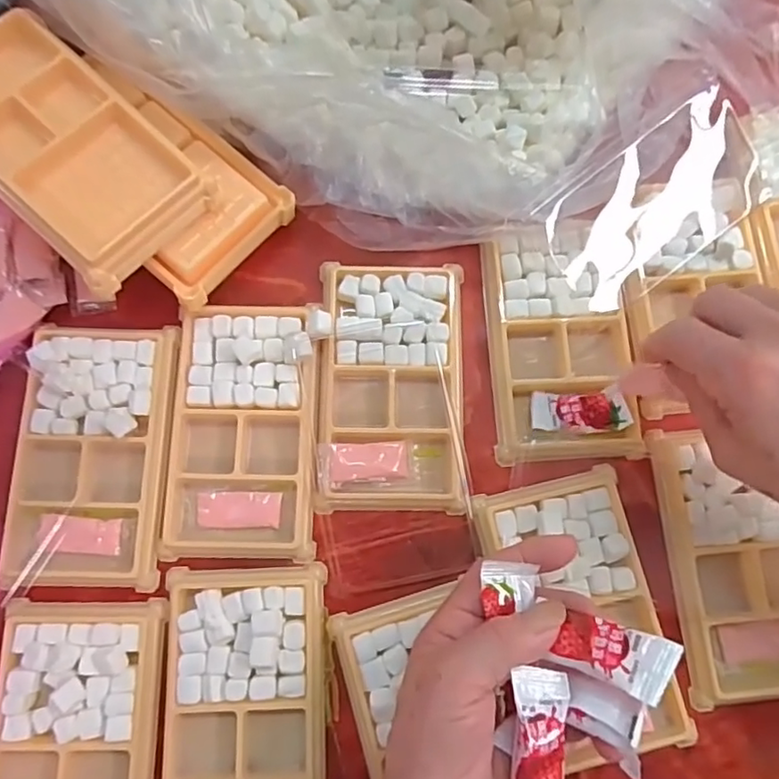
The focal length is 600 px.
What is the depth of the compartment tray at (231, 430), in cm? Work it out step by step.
Edge pixels: (239, 305), (236, 558)
Real size: about 13.4 cm
Size in the image = sqrt((239 - 236)^2 + (558 - 305)^2) = 253 px
Depth = focal length * real size / size in the image = 600 * 13.4 / 253 = 31.8 cm
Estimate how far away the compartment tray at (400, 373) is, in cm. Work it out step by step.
Edge pixels: (390, 266), (387, 510)
Real size: about 13.3 cm
Size in the image = sqrt((390 - 387)^2 + (510 - 266)^2) = 244 px
Depth = focal length * real size / size in the image = 600 * 13.3 / 244 = 32.7 cm
